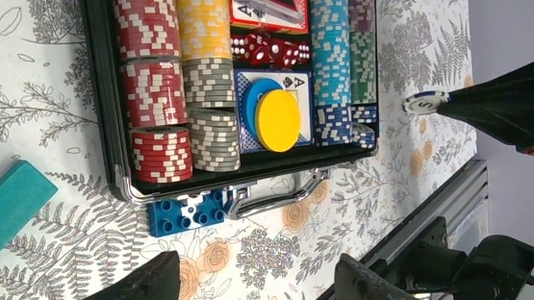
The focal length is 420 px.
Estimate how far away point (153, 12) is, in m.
0.243
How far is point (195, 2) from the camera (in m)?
0.268
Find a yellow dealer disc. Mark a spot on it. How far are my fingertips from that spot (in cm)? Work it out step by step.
Where the fingertips would meet: pixel (253, 260), depth ≈ 14.9 cm
Yellow dealer disc: pixel (279, 112), depth ≈ 33.5 cm
Forward = object depth - fingertip depth = 33.5 - 14.9 = 18.6 cm
Right of the fingertips ≈ 1.8 cm
Down from the fingertips ≈ -9.7 cm
Distance = √(forward² + right² + down²) = √(18.6² + 1.8² + (-9.7)²) = 21.1 cm
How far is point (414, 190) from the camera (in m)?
0.596
